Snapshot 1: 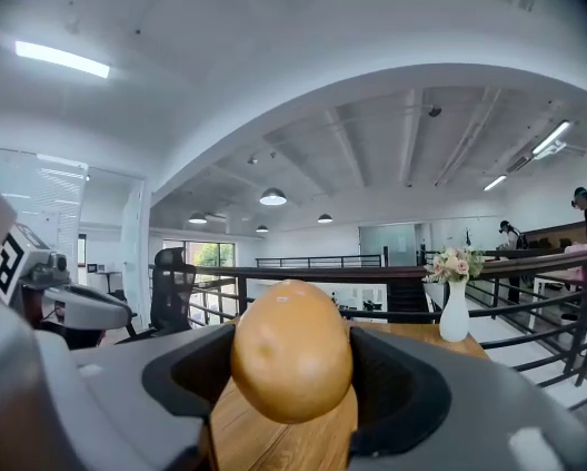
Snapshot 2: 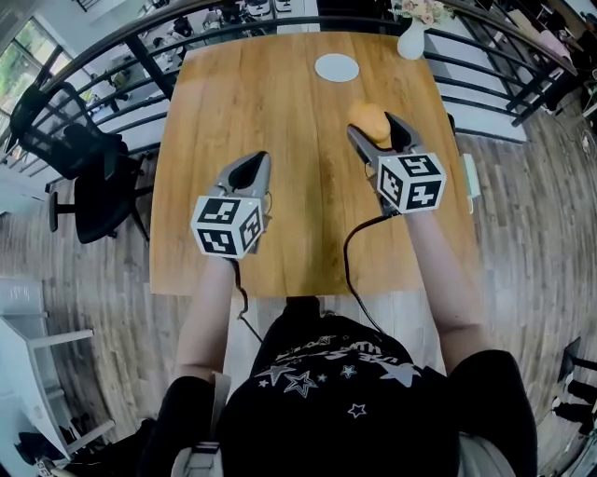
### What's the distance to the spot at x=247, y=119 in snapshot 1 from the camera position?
Maybe 4.3 ft.

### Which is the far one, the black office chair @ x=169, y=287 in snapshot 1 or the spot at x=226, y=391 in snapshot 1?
The black office chair @ x=169, y=287 in snapshot 1 is more distant.

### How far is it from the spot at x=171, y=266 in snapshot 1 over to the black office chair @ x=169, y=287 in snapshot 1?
Close to 0.6 ft.

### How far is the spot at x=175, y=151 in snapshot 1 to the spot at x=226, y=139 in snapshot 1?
It's about 4.8 ft.

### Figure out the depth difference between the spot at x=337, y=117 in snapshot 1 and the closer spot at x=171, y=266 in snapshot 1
Around 5.6 ft deeper.

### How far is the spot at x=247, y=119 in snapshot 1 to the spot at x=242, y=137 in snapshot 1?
About 0.7 ft, straight-line.

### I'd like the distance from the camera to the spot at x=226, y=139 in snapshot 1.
About 4.8 ft.

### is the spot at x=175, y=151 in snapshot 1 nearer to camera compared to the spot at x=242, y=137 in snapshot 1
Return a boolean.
False

